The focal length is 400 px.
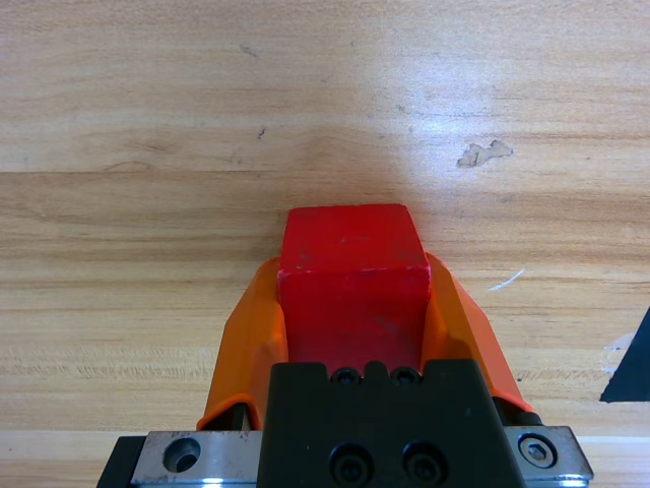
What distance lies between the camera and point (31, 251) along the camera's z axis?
150mm

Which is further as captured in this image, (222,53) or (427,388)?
(222,53)

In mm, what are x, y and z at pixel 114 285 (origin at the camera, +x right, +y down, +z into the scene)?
(-83, 15, 157)

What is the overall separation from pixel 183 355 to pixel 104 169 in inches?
3.39

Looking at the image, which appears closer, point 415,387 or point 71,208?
point 415,387

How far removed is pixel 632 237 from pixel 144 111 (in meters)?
0.172

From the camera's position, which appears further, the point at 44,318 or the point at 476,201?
the point at 44,318

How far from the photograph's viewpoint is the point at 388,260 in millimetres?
107

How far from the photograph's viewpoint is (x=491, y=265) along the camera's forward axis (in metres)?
0.149

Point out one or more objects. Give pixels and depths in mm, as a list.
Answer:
- black tape [632, 361]: 173 mm
- red cube [353, 269]: 105 mm

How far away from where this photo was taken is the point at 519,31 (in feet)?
0.361

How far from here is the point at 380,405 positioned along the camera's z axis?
0.071m

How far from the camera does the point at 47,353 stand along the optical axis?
0.580ft

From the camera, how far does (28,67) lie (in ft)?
0.384

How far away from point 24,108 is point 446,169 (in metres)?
0.135

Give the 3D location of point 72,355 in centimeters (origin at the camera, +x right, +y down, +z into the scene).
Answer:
(-11.3, 4.8, 17.7)

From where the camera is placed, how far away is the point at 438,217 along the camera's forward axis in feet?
0.458

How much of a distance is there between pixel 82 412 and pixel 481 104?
0.224 m
